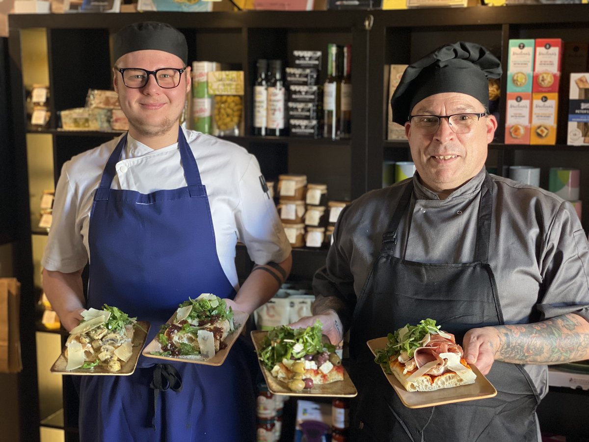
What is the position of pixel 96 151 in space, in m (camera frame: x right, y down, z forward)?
(-0.66, -0.23, 2.21)

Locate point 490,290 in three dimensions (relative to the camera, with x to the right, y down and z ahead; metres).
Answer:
(0.49, 0.17, 1.63)

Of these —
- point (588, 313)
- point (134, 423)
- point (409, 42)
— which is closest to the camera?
point (588, 313)

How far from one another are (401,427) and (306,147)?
5.73 feet

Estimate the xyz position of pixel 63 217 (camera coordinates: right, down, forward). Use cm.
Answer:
(-75, -1, 215)

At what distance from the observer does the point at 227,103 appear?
2832 millimetres

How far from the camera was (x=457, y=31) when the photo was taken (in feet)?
9.39

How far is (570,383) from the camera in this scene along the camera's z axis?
2.60 meters

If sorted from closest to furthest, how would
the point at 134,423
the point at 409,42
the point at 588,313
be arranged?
the point at 588,313 → the point at 134,423 → the point at 409,42

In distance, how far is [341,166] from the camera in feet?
10.4

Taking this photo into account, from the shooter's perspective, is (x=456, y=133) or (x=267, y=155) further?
(x=267, y=155)

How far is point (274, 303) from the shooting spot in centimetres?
279

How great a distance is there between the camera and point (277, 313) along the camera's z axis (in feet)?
9.20

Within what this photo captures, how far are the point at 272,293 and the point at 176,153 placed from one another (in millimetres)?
548

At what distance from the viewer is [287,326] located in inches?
67.3

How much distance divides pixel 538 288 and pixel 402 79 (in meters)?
0.64

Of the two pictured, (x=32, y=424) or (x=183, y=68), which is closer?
(x=183, y=68)

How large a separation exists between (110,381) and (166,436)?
24 cm

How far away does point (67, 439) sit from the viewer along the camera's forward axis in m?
3.23

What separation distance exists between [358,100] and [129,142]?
3.17 ft

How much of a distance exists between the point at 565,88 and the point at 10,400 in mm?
2881

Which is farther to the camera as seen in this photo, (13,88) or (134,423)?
(13,88)

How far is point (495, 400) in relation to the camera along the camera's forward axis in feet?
5.42
